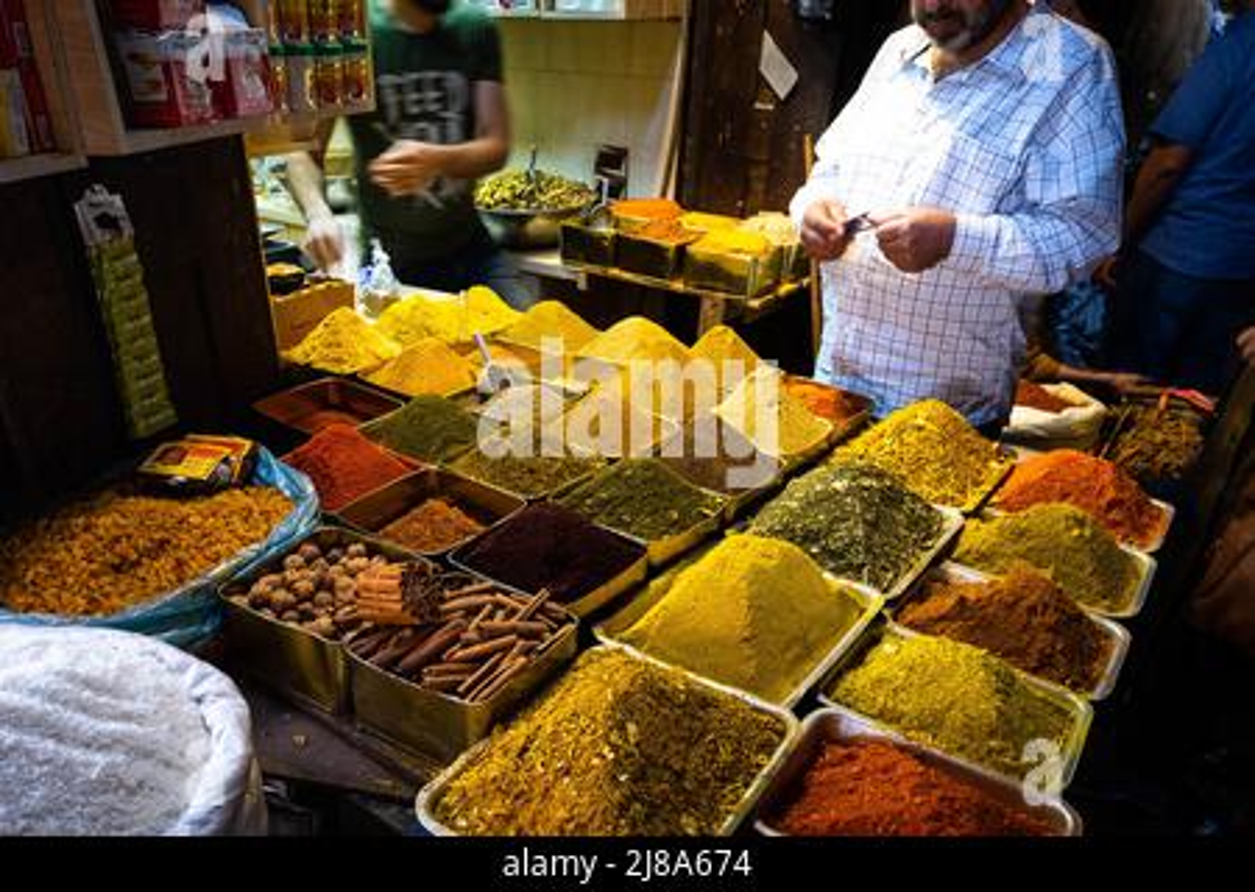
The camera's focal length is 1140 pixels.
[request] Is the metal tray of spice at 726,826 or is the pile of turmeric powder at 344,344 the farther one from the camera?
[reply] the pile of turmeric powder
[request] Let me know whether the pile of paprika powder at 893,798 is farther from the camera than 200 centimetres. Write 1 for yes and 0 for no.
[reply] 0
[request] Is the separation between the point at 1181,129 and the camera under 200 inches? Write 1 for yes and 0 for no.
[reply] 1
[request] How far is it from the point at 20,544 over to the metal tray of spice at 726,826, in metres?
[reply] 0.894 metres
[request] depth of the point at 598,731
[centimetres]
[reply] 115.6 centimetres
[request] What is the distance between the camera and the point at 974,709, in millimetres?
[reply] 1214 millimetres
